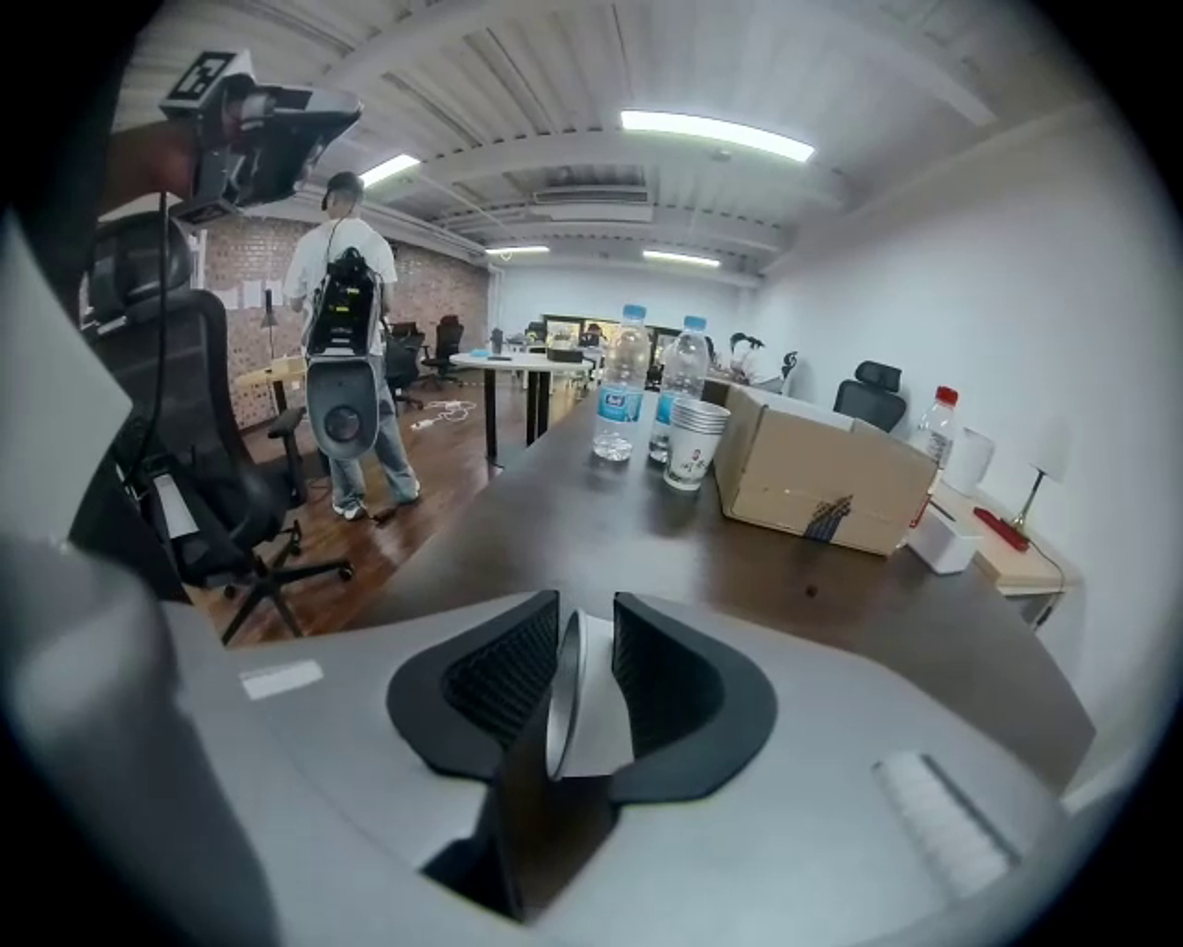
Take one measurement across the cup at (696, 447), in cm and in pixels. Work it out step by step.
Real span ≈ 5.6 cm
Endpoints: (670, 438), (713, 453)
Span in pixels = √((713 - 670)² + (453 - 438)²) = 46 px
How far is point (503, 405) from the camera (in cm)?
319.9
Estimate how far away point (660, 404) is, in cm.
39.3
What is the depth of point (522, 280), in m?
4.583
